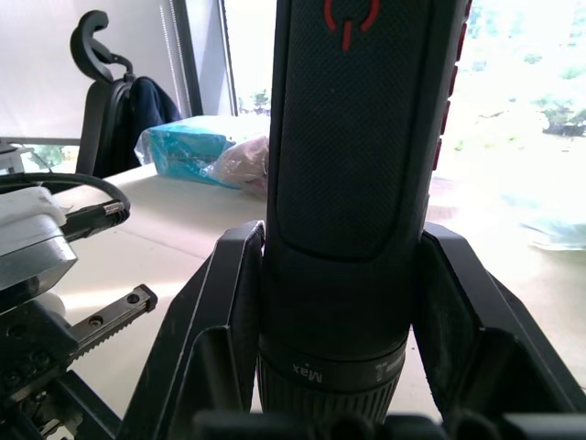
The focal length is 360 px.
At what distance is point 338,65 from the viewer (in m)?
0.06

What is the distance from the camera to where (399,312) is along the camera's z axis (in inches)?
3.06

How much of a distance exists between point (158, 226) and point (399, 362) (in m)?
0.42

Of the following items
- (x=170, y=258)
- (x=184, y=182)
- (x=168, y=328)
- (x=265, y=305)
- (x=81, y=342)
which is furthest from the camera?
(x=184, y=182)

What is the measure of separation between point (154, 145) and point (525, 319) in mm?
666

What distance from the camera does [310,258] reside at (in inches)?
2.92

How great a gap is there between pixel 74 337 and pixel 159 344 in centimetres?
12.5

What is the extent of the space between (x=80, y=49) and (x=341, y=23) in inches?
41.86

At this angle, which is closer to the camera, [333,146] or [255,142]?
[333,146]

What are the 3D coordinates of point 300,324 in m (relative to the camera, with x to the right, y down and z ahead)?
(0.002, 0.024, 0.079)

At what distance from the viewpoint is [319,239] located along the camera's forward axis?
2.86 inches

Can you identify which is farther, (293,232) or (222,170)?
(222,170)

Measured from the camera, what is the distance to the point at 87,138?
90.6 cm

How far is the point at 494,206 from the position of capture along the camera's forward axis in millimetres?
414

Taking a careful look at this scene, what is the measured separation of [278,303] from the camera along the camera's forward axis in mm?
80

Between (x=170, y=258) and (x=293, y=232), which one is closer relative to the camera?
(x=293, y=232)

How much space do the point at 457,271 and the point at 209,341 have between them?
4.6 centimetres

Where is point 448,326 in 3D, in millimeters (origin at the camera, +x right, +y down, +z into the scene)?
(29, 20, 65)

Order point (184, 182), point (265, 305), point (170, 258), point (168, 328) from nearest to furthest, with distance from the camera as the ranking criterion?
point (168, 328) < point (265, 305) < point (170, 258) < point (184, 182)

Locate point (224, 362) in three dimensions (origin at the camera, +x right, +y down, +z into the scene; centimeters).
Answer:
(-1.2, 2.5, 6.1)

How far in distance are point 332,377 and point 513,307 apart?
4.0 cm

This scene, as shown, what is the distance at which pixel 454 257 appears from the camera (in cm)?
6.9

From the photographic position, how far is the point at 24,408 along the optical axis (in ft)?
0.46
